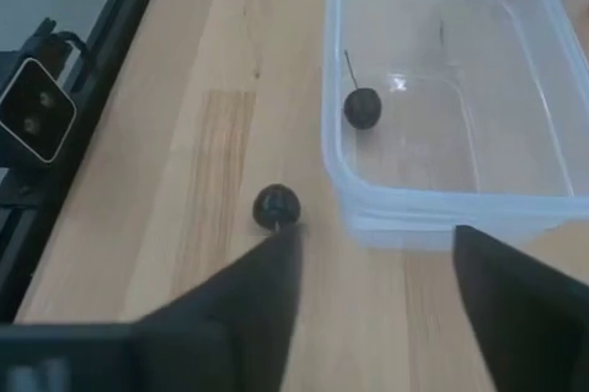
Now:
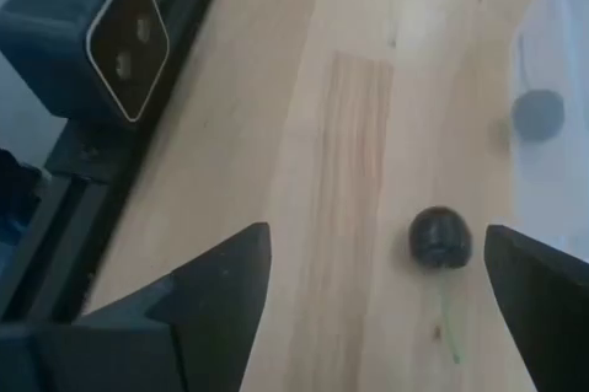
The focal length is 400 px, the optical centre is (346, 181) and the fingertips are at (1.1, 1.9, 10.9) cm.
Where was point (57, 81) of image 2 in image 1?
out of view
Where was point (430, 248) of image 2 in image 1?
[268, 213]
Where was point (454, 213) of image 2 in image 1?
[283, 186]
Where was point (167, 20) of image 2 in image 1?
[83, 87]
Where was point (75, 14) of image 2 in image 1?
out of view
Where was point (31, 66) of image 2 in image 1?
out of view
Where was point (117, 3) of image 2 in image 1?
[17, 85]
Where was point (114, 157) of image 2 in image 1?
[42, 189]
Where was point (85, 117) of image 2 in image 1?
[20, 164]
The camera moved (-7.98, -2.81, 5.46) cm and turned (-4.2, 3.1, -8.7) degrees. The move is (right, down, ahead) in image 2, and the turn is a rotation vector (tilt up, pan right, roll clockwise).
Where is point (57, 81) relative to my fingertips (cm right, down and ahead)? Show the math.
Match in image 1: out of view, so can't triangulate
Estimated depth ≈ 10.0 cm
Right of the camera = (x - centre x) · depth / focal length = (57 - 346) · 10.0 / 400 = -7.2 cm
Down from the camera = (y - centre y) · depth / focal length = (81 - 181) · 10.0 / 400 = -2.5 cm
From the fingertips = (right, down, depth) - fingertips = (-7.2, -2.5, 10.0) - (1.1, 1.9, 10.9) = (-8.3, -4.4, -0.9) cm
Between the fingers? no
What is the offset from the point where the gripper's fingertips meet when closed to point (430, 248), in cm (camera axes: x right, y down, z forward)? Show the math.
Match in image 1: (268, 213)
Lens distortion: small
With the camera's turn undone = (268, 213) rotated by (4.2, -3.1, 8.7) degrees = (244, 170)
Parallax in x = 244 - 430 = -186 px
Pixels from centre = 244 - 346 = -102 px
Depth = (focal length · move right - pixels from centre · move ahead) / parallax = (400 · (-7.98) - (-102) · 5.46) / (-186) = (-3192 - (-556.92)) / (-186) = -2635.08 / (-186) = 14.2 cm
Right of the camera = (x - centre x) · depth / focal length = (430 - 346) · 14.2 / 400 = 3.0 cm
Down from the camera = (y - centre y) · depth / focal length = (248 - 181) · 14.2 / 400 = 2.4 cm
From the fingertips = (right, down, depth) - fingertips = (3.0, 2.4, 14.2) - (1.1, 1.9, 10.9) = (1.9, 0.5, 3.3) cm
Between the fingers? no
